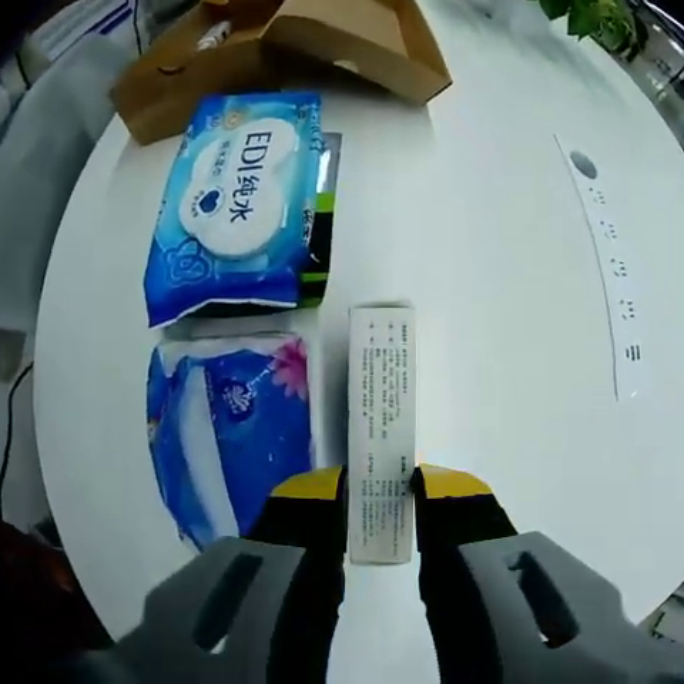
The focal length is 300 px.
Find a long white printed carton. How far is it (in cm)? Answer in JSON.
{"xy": [382, 413], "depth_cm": 12.1}
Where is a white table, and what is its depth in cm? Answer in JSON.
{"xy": [493, 285], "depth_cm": 20.0}
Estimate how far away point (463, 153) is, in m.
0.219
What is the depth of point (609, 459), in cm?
19.0
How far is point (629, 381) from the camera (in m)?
0.204
